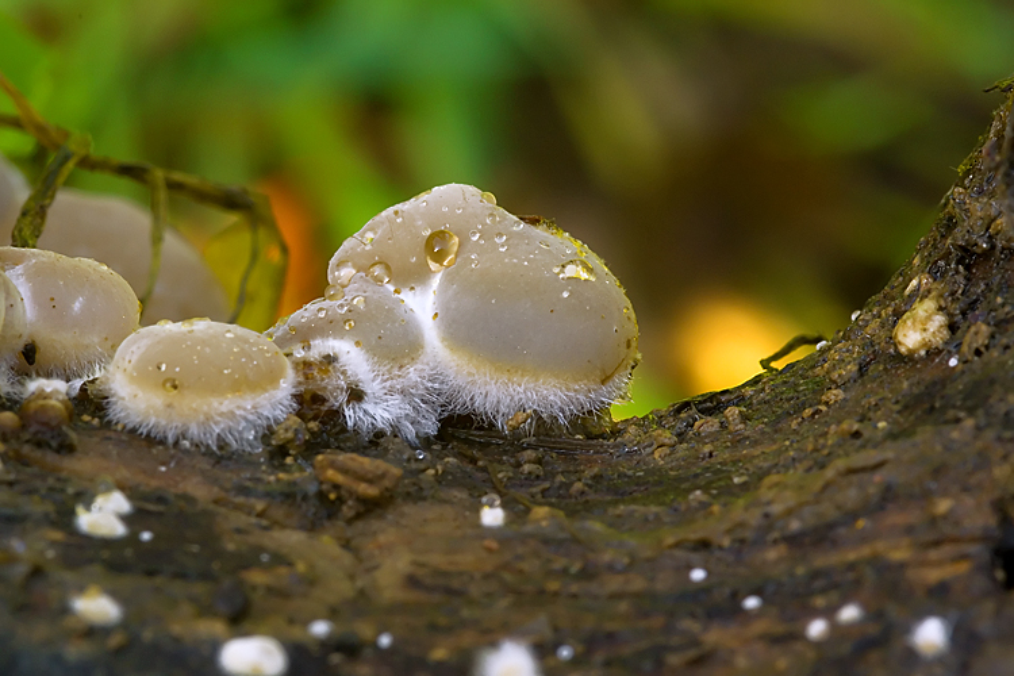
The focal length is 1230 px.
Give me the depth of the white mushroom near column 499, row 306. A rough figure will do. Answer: 5 cm
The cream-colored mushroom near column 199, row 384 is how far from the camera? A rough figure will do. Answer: 5 cm
